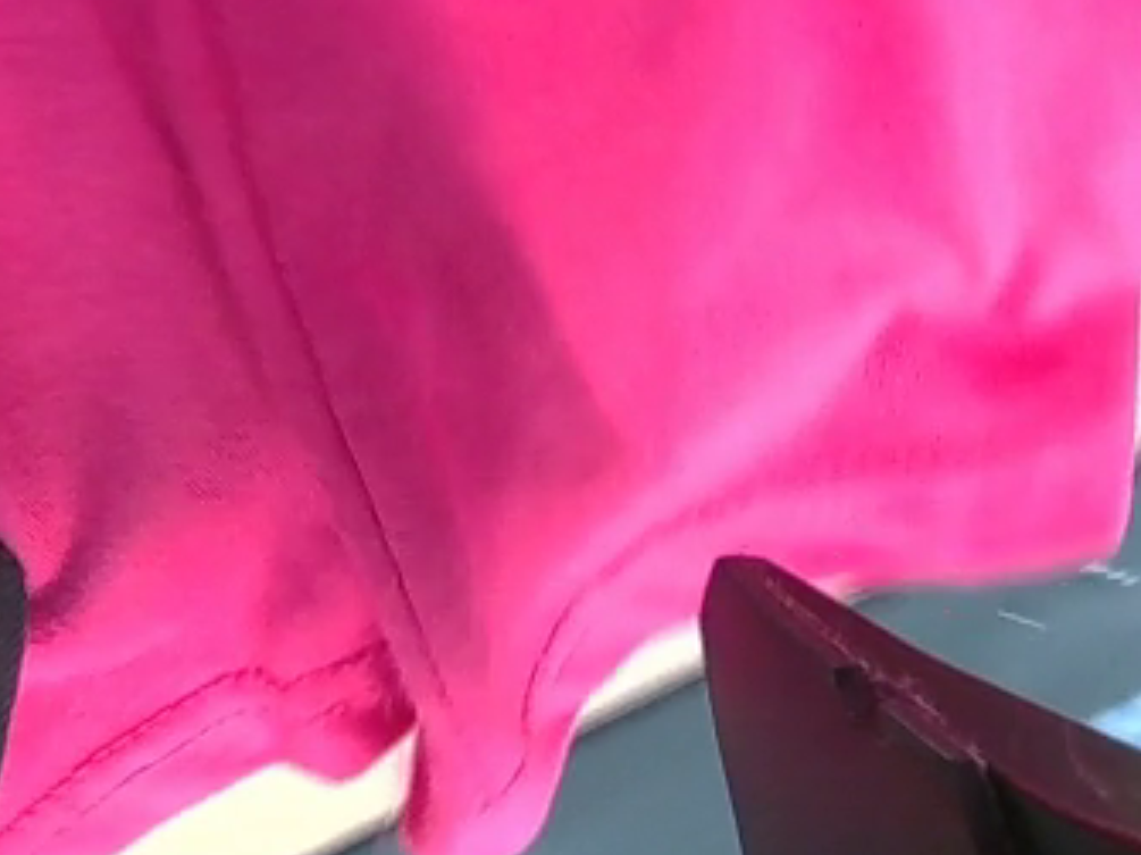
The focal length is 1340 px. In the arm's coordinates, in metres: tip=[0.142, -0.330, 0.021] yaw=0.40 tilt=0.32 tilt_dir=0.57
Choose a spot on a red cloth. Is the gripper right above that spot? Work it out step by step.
Red cloth: pixel (379, 120)
Where the gripper would land: (358, 532)
Error right in the picture ≈ 0.005 m
Error up in the picture ≈ 0.051 m
Picture right, in the arm's axes = (cos(yaw), sin(yaw)) = (cos(0.40), sin(0.40)) = (0.921, 0.389)
Picture up, in the arm's axes = (-sin(yaw), cos(yaw)) = (-0.389, 0.921)
Move = error right × picture right + error up × picture up = 0.005 × (0.921, 0.389) + 0.051 × (-0.389, 0.921) = (-0.015, 0.049) m
Target = tip + move = (0.142, -0.330) + (-0.015, 0.049) = (0.127, -0.281) m
Length of the move = √((-0.015)² + 0.049²) = 0.051 m
Lined up (within 0.02 m)? 0.051 ≥ 0.02, so no
